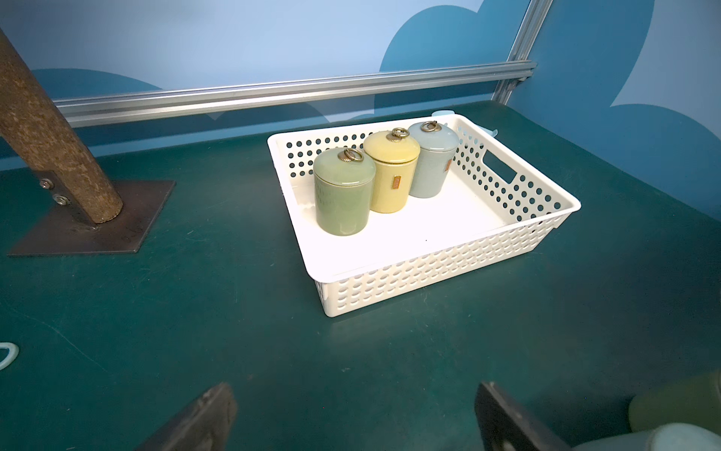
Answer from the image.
> What does the green canister at pixel (x=344, y=171) measure across?
Roughly 7.3 centimetres.
> How far from the camera would you say the green canister at pixel (x=344, y=171) is?
It's roughly 29.7 centimetres from the lens.
